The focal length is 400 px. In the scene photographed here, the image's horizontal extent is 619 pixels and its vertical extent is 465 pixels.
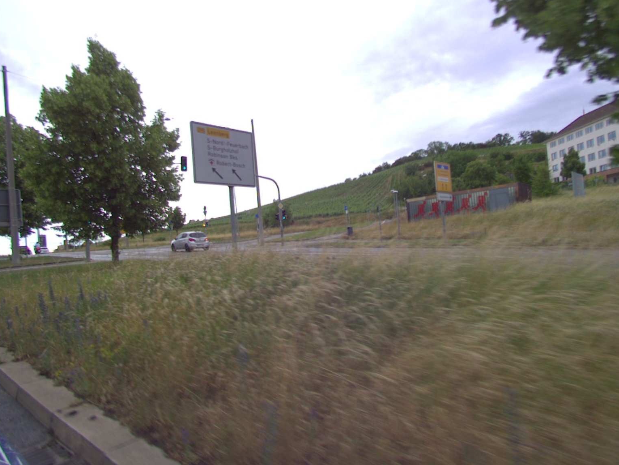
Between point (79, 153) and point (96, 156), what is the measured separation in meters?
0.54

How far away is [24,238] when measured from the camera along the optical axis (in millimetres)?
27350

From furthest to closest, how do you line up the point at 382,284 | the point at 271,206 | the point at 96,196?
1. the point at 271,206
2. the point at 96,196
3. the point at 382,284

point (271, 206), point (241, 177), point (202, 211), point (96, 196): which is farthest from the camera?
point (271, 206)

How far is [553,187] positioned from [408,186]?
99.2 ft

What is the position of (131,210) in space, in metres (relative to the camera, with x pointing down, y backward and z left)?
(-0.81, -15.45, 6.79)

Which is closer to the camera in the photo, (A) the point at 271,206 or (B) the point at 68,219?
(B) the point at 68,219

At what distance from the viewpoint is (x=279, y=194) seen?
115ft

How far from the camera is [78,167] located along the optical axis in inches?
553

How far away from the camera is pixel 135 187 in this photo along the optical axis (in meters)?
14.8

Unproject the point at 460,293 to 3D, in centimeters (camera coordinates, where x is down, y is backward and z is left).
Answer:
(67, -453, -170)

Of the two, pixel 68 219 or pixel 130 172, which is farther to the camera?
pixel 130 172

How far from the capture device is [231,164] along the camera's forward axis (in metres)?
12.8

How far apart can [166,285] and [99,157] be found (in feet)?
32.3

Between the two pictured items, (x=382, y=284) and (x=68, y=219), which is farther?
(x=68, y=219)

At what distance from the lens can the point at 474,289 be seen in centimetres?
435

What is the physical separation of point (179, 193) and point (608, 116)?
14597 mm

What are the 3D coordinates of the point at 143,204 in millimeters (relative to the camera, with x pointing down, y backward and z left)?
(-1023, -15182, 6220)

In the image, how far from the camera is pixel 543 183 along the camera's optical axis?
49858 mm

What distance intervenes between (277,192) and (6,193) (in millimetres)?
18797

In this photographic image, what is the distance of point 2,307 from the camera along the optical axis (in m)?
7.48

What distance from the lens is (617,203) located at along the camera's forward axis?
3003cm

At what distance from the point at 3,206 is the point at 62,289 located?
21681mm
